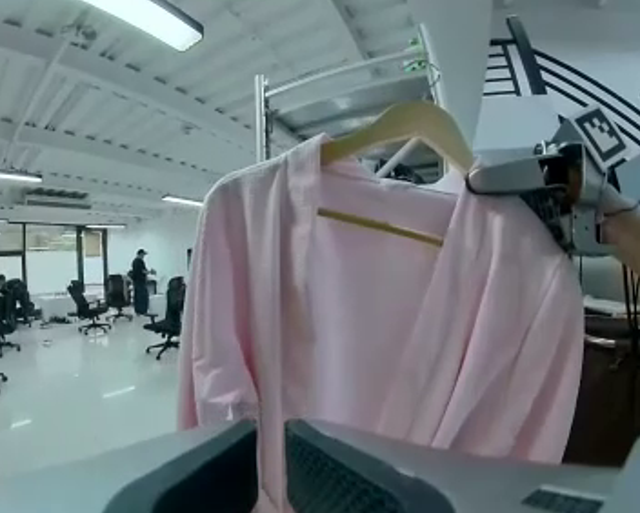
Question: What is the depth value of the spot at (151, 151)? Give it in feet.
Answer: 11.7 ft.

Question: please estimate depth for the spot at (246, 100)
Give it in feet.
Answer: 9.3 ft.

Question: Tell me the distance between the spot at (477, 111) and the spot at (359, 66). Give it in feet.
Answer: 7.4 ft.

Question: Is the spot at (77, 124) further back in the scene than the spot at (166, 231)? (yes/no)
Answer: No.

Question: closer to camera: the spot at (477, 111) or the spot at (359, 66)?
Answer: The spot at (359, 66).

Question: Guess how far the spot at (64, 353) is from the lens. Give it in feet.
Answer: 10.2 ft.

Question: What is the distance between the spot at (166, 231) and the spot at (151, 151), measured point to point? Give it in feet.
Answer: 6.7 ft.

Question: Q: distance between the spot at (246, 100) and the spot at (77, 124)? Give it in feet.
Answer: 6.9 ft.

